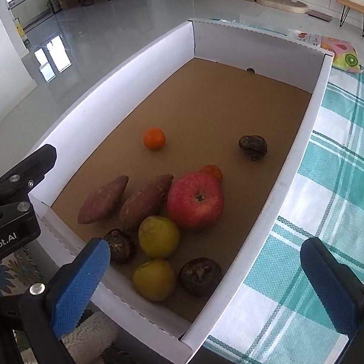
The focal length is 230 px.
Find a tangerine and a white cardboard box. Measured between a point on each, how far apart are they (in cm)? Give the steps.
Tangerine: at (154, 138), depth: about 33.8 cm
White cardboard box: at (290, 174), depth: about 20.9 cm
Difference across the image: about 16.5 cm
Depth difference = 33.8 - 20.9 = 12.9 cm
Distance = sqrt(difference across the image^2 + depth difference^2) = sqrt(16.5^2 + 12.9^2) = 20.9 cm
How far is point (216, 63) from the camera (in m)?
0.470
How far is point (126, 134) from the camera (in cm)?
37.3
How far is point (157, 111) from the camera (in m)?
0.396
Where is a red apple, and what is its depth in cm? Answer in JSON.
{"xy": [195, 200], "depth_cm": 24.9}
